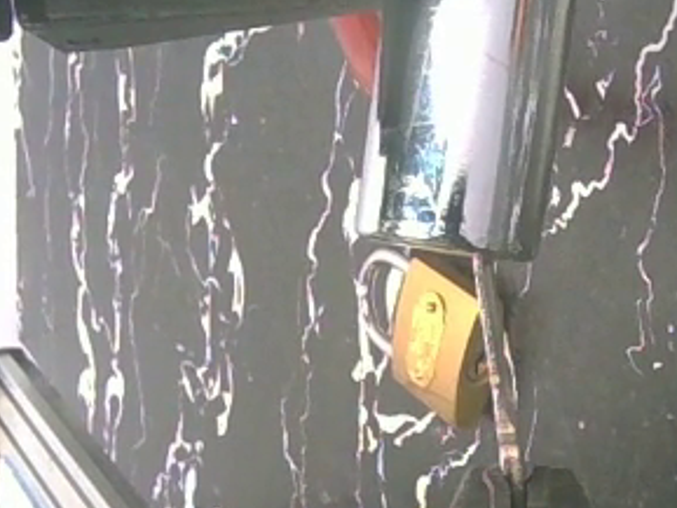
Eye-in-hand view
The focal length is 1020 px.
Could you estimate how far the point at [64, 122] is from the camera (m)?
About 0.543 meters
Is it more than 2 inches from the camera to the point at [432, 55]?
Yes
